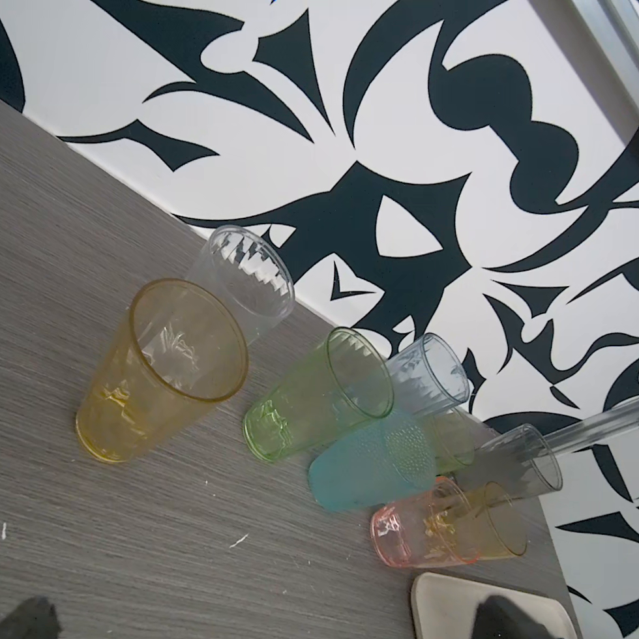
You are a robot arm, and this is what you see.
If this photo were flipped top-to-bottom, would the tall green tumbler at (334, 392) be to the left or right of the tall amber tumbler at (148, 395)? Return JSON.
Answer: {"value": "right"}
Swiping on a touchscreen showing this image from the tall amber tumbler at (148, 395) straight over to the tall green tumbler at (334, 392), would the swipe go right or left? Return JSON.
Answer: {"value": "right"}
